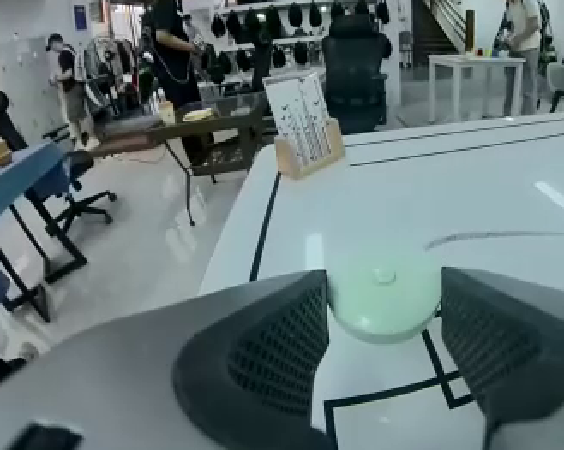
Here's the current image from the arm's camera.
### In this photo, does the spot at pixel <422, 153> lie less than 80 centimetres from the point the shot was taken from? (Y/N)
Y.

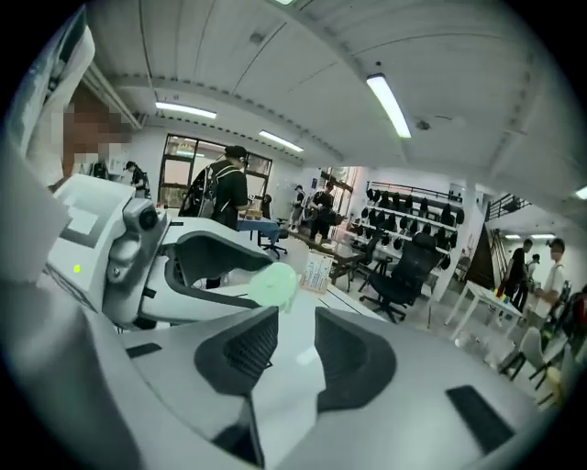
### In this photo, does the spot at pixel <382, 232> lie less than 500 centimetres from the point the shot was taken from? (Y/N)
Y.

